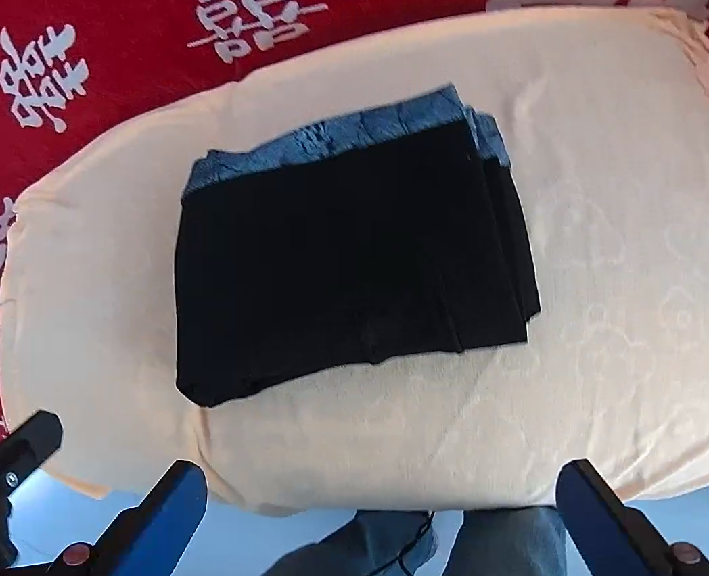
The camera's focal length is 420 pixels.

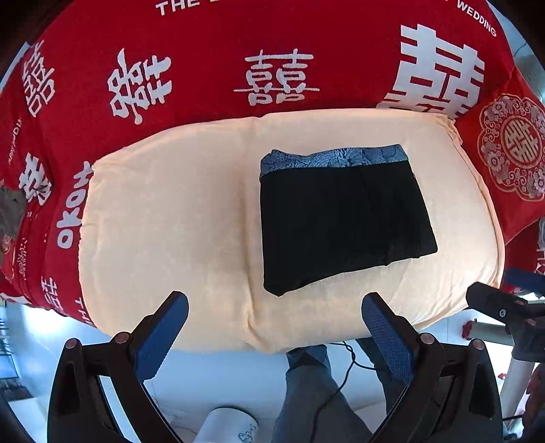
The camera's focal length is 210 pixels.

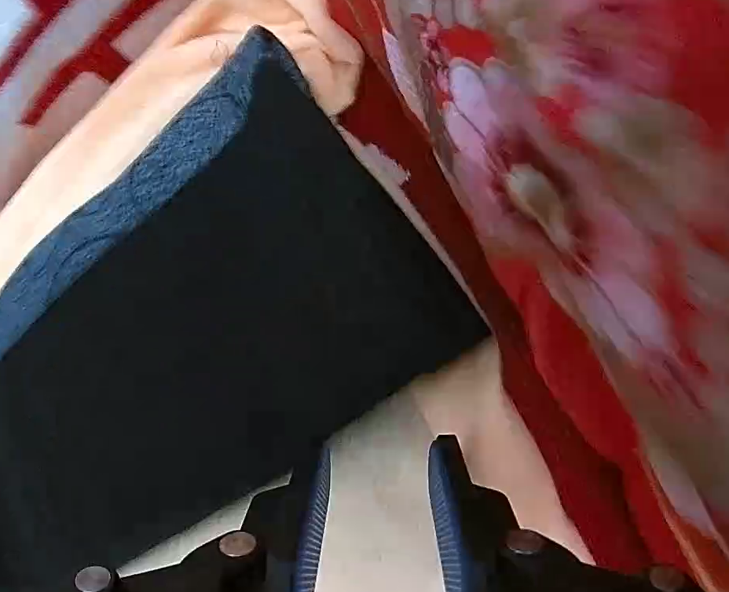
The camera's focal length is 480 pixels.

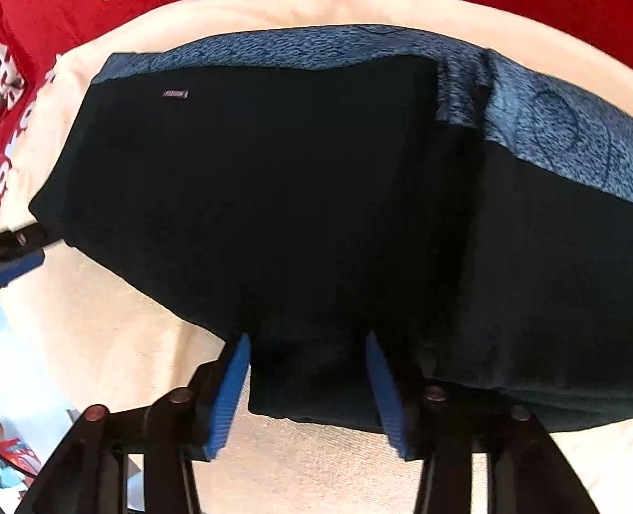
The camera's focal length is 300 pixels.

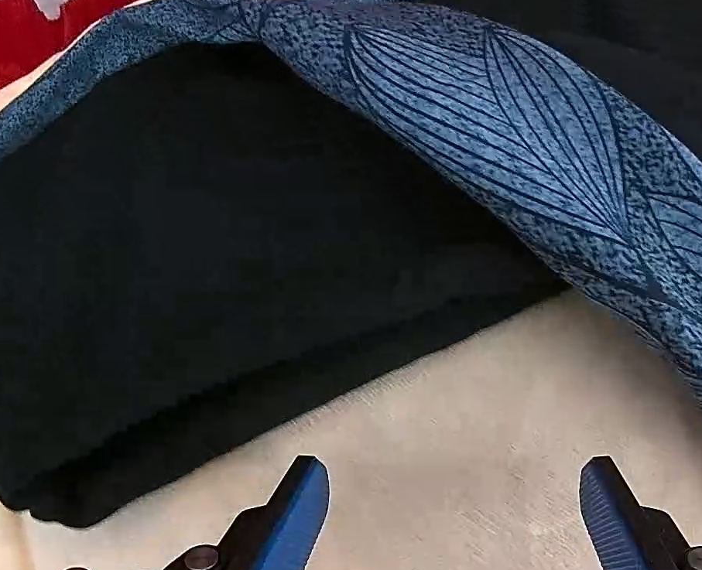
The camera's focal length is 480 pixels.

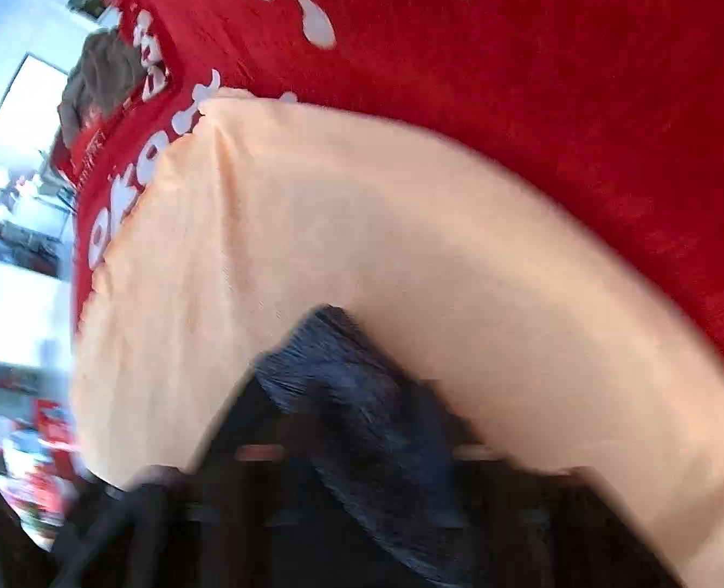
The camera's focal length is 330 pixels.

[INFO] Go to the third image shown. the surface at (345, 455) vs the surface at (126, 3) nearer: The surface at (345, 455)
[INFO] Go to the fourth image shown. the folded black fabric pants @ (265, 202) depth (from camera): 14.4 cm
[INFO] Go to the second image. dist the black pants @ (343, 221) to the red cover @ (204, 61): 42.6 cm
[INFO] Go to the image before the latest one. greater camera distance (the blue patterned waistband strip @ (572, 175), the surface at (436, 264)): The surface at (436, 264)
